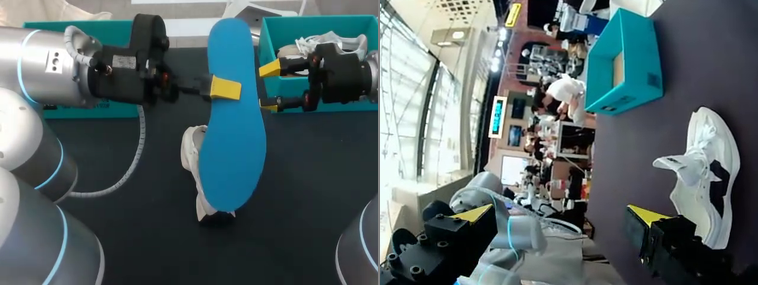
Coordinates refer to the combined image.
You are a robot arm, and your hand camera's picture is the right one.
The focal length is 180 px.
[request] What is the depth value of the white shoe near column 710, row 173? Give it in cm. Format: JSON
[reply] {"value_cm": 23}
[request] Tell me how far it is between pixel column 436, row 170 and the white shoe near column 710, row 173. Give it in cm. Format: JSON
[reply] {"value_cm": 654}
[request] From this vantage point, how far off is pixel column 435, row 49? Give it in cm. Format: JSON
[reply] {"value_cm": 418}
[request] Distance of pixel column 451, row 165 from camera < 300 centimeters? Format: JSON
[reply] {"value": false}
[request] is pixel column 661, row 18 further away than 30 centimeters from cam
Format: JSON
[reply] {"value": true}
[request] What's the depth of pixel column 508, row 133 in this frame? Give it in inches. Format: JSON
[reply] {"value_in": 252}
